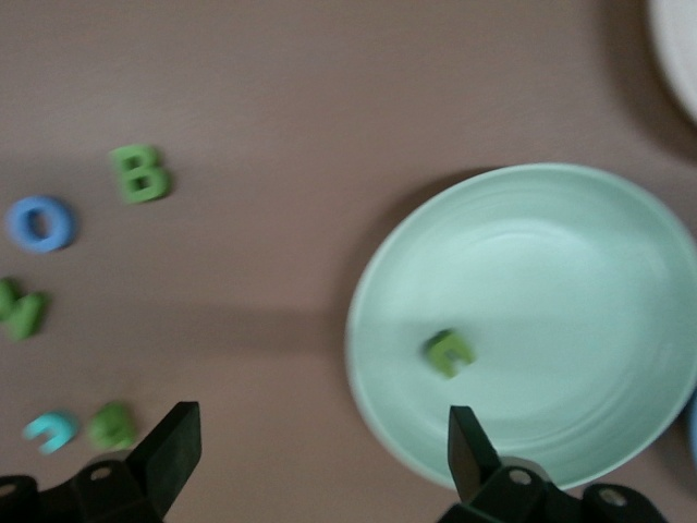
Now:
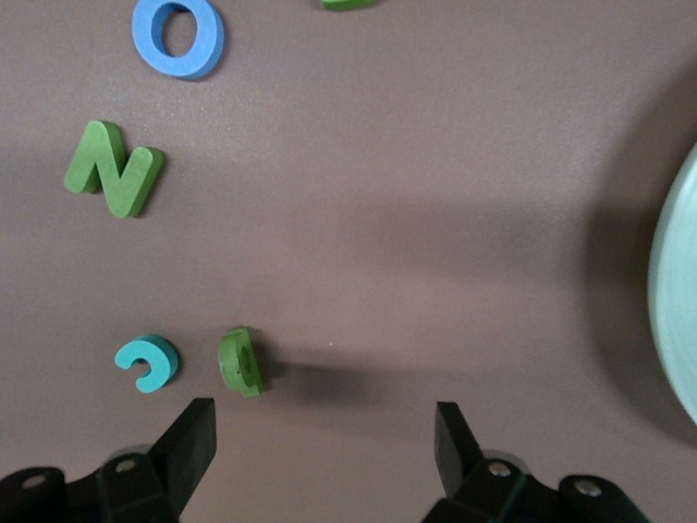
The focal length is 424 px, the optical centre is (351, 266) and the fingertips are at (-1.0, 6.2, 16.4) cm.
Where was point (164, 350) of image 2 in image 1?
[60, 421]
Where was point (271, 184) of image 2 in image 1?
[119, 309]
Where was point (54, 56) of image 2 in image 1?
out of view
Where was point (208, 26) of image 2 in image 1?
[60, 219]
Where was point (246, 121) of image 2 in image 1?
[96, 272]
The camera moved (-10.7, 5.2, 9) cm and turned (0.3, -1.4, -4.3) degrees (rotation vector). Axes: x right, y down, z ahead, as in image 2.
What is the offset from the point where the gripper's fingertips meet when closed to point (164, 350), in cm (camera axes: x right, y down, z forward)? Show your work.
Same point in image 1: (60, 421)
Lens distortion: small
Without the rotation = (60, 421) rotated by (-0.3, 1.4, 4.3) degrees = (64, 399)
Shift in x = 64 - 164 = -100 px
Pixels from centre = 64 - 351 = -287 px
Depth = (focal length × move right - pixels from centre × move ahead) / shift = (424 × (-10.7) - (-287) × 9) / (-100) = (-4536.8 - (-2583)) / (-100) = -1953.8 / (-100) = 19.5 cm
Right of the camera = (x - centre x) × depth / focal length = (164 - 351) × 19.5 / 424 = -8.6 cm
Down from the camera = (y - centre y) × depth / focal length = (350 - 266) × 19.5 / 424 = 3.9 cm
Offset = (right, down, depth) - fingertips = (-8.6, 3.9, 19.5) - (-1.0, 6.2, 16.4) = (-7.6, -2.3, 3.1) cm
Would closing now pinch that exact spot? no
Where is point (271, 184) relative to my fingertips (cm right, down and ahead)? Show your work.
Same point in image 1: (119, 309)
Lens distortion: small
Without the rotation = (119, 309) rotated by (-0.3, 1.4, 4.3) degrees = (130, 294)
Shift in x = 130 - 271 = -141 px
Pixels from centre = 130 - 351 = -221 px
Depth = (focal length × move right - pixels from centre × move ahead) / shift = (424 × (-10.7) - (-221) × 9) / (-141) = (-4536.8 - (-1989)) / (-141) = -2547.8 / (-141) = 18.1 cm
Right of the camera = (x - centre x) × depth / focal length = (271 - 351) × 18.1 / 424 = -3.4 cm
Down from the camera = (y - centre y) × depth / focal length = (184 - 266) × 18.1 / 424 = -3.5 cm
Offset = (right, down, depth) - fingertips = (-3.4, -3.5, 18.1) - (-1.0, 6.2, 16.4) = (-2.4, -9.7, 1.7) cm
Would closing now pinch that exact spot? no
